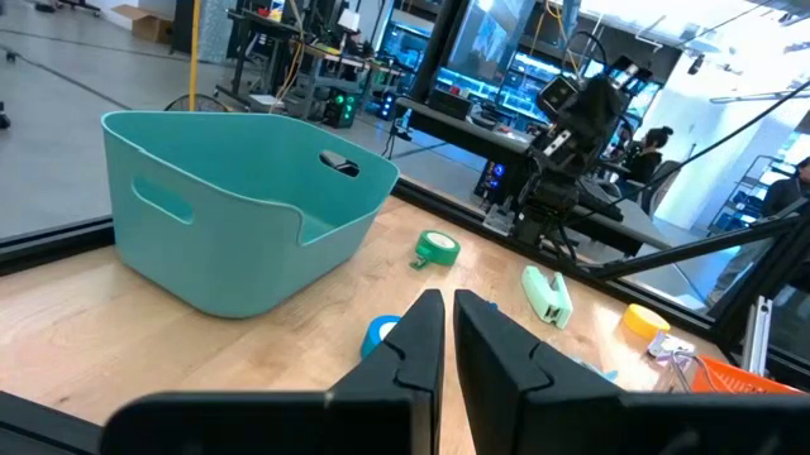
The lateral correction needed for the blue roll is to the left.
The z-distance from the camera to the blue roll is 35 centimetres.
